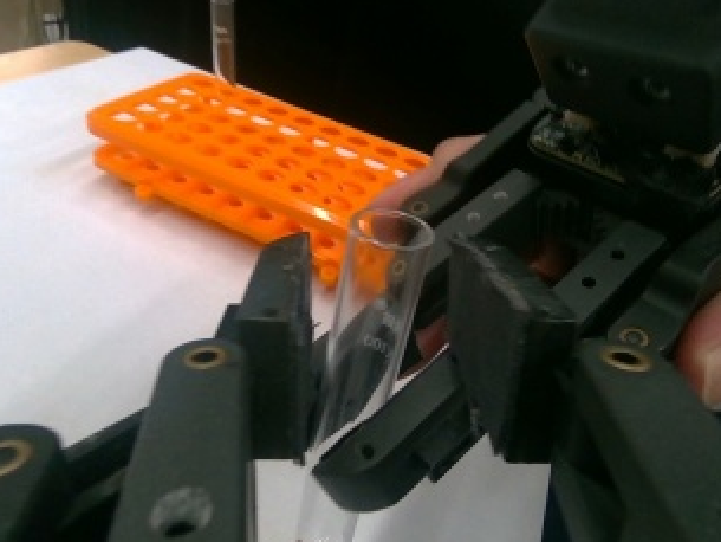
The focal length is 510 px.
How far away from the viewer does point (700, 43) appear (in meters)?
0.105

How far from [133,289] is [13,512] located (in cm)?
24.6

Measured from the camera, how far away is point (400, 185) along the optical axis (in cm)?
16.7

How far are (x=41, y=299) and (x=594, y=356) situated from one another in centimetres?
27.2

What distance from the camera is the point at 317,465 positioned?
10.4 centimetres

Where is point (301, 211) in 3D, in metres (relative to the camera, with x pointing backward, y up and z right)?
(-0.292, 0.034, -0.034)

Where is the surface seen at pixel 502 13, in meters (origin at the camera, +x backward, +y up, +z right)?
(-0.901, 0.447, 0.244)

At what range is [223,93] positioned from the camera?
39.2cm

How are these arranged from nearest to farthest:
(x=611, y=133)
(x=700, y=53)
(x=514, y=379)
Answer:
(x=514, y=379), (x=700, y=53), (x=611, y=133)

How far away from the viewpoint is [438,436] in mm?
113

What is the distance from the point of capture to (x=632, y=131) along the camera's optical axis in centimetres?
13.3

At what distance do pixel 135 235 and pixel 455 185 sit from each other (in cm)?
23.3

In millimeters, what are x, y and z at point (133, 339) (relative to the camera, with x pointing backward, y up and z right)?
(-252, -35, -115)

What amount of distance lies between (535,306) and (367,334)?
4.2 cm

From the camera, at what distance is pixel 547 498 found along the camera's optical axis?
0.237 meters

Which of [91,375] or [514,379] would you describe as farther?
[91,375]

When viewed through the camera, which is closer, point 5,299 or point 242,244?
point 5,299

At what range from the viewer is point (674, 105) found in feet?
0.380

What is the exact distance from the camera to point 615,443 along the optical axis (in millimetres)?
59

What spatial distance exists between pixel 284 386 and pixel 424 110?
1.039 metres

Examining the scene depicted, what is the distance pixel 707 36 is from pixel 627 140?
34 millimetres

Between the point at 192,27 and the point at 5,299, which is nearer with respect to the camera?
the point at 5,299

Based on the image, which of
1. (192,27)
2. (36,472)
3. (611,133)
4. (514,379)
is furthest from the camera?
(192,27)
